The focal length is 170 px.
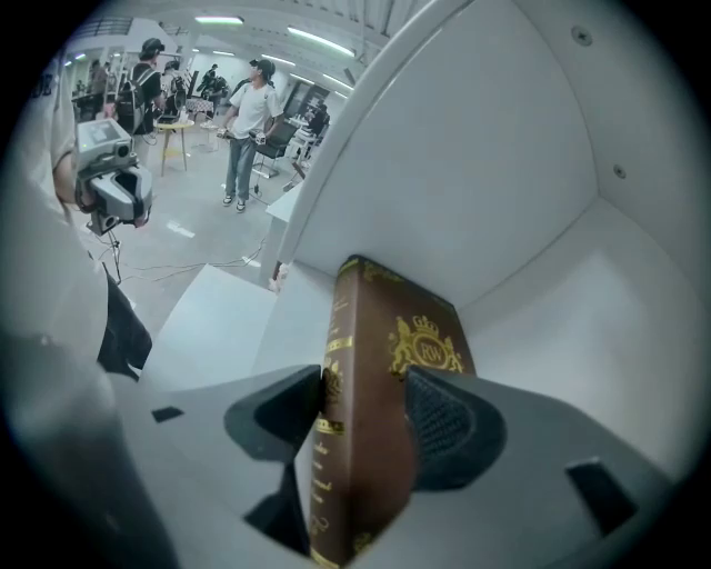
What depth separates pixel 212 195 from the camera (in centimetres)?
186.8

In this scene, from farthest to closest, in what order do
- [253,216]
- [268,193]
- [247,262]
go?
[268,193]
[253,216]
[247,262]

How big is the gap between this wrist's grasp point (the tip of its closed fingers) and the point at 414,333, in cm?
7.1

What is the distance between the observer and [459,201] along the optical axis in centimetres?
12.1

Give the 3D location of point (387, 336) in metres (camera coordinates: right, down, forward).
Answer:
(0.022, 0.043, 0.128)

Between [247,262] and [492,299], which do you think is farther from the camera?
[247,262]

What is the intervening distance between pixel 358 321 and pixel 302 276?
8.1 cm

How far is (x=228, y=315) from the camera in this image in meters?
0.52

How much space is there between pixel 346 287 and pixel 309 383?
8.0 cm

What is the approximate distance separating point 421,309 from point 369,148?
0.513 feet

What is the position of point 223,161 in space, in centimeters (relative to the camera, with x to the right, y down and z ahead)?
(-276.3, -246.0, 240.8)

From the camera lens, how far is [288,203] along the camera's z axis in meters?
1.17

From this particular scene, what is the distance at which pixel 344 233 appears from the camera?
152 mm

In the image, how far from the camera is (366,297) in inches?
5.37

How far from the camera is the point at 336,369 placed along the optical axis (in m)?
0.11

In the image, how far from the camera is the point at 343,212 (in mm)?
137

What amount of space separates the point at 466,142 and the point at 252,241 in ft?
7.27

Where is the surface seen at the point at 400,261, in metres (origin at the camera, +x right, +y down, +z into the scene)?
(0.044, -0.021, 0.173)

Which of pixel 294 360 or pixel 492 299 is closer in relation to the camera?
pixel 294 360

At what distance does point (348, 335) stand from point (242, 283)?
0.69 metres

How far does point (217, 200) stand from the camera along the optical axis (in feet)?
6.12

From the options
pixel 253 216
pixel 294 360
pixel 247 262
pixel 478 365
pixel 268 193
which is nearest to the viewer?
pixel 294 360

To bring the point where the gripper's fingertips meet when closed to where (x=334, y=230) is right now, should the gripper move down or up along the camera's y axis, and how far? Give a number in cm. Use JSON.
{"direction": "up", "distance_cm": 10.0}

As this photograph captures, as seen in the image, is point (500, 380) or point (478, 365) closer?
point (500, 380)

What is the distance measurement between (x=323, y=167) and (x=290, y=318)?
0.421 feet

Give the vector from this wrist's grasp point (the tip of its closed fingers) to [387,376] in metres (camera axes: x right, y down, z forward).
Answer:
(0.028, 0.018, 0.010)

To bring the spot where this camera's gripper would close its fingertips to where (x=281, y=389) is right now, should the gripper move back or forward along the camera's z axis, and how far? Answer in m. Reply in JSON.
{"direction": "back", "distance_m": 0.048}
